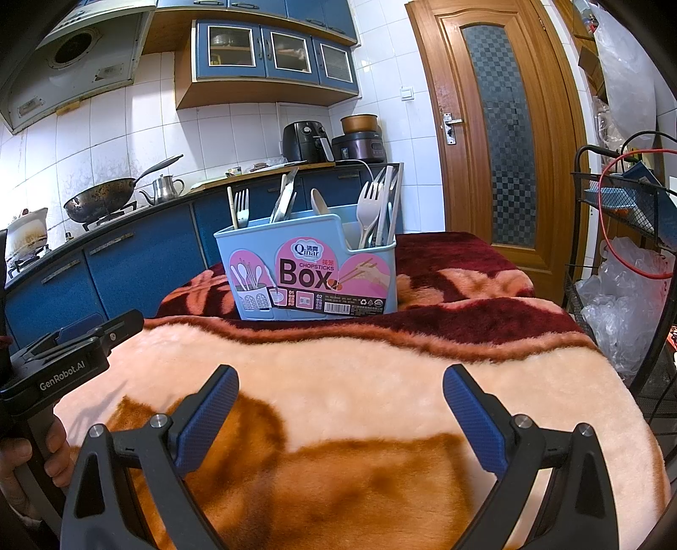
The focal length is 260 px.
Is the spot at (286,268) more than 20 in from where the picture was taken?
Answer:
Nope
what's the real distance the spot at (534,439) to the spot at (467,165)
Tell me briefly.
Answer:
Looks like 54.9 in.
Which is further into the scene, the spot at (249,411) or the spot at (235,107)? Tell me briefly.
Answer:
The spot at (235,107), I'd say.
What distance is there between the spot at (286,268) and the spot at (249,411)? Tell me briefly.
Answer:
Looks like 5.5 in.
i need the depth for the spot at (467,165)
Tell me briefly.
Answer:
It's about 43.2 in away.
